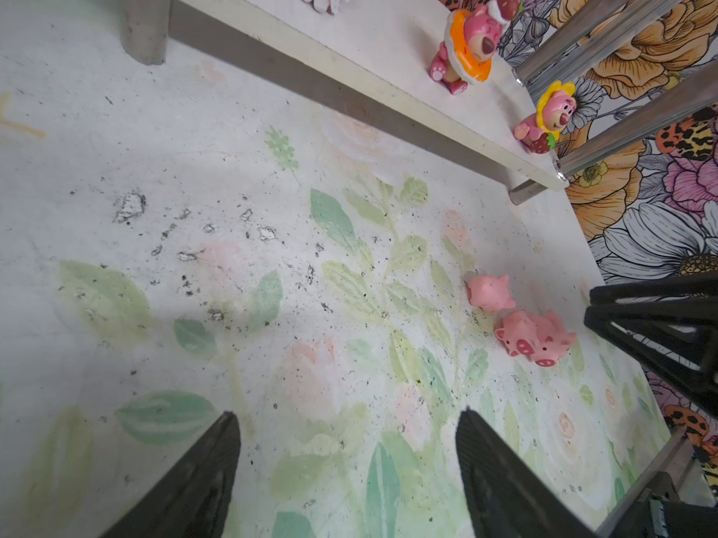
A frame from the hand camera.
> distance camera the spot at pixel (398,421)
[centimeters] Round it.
around 20 centimeters
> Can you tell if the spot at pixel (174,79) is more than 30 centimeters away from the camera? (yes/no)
no
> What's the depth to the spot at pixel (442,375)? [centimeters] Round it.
around 24 centimeters
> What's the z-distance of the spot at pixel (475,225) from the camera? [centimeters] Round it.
around 36 centimeters
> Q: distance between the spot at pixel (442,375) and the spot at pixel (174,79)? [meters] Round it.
around 0.27 meters
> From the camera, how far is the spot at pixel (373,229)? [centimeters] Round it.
around 25 centimeters
